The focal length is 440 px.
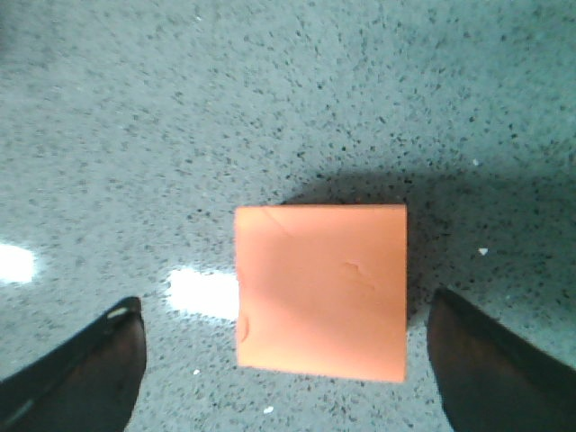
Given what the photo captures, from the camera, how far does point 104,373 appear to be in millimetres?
89

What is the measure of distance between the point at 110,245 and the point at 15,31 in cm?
13.7

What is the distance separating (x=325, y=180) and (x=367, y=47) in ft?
0.212

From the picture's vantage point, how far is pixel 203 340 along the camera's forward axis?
23.2 centimetres

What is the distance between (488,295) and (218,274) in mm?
128

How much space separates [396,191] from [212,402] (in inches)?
5.62

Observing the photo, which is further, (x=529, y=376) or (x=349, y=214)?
(x=349, y=214)

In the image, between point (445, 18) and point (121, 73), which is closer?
point (445, 18)

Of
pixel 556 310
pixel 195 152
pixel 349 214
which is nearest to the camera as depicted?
pixel 349 214

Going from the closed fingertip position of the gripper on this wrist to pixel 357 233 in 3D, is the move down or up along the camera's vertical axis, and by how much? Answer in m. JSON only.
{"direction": "up", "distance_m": 0.022}

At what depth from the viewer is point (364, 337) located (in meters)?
0.151

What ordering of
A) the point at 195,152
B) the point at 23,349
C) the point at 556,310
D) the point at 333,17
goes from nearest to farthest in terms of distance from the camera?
the point at 556,310 < the point at 333,17 < the point at 195,152 < the point at 23,349

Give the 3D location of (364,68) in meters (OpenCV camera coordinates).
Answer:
(0.037, -0.064, 0.208)

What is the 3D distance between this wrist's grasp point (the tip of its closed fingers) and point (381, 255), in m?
0.046

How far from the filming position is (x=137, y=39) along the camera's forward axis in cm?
23.8

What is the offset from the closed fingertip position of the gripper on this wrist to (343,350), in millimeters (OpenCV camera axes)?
(17, 18, 37)

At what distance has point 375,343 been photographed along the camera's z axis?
15.1 cm

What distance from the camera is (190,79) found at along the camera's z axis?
231 millimetres

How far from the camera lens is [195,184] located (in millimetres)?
232

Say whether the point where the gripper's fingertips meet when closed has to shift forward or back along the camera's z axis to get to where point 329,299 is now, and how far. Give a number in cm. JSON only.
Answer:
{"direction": "forward", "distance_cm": 3.8}

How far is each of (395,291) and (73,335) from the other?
0.634 ft

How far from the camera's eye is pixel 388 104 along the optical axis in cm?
20.5

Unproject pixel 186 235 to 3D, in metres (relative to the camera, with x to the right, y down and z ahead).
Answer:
(-0.052, 0.016, 0.233)

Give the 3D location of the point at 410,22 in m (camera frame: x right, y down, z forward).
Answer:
(0.057, -0.083, 0.202)

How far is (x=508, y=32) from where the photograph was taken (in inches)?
7.55

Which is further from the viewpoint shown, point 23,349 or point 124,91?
point 23,349

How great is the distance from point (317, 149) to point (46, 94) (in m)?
0.160
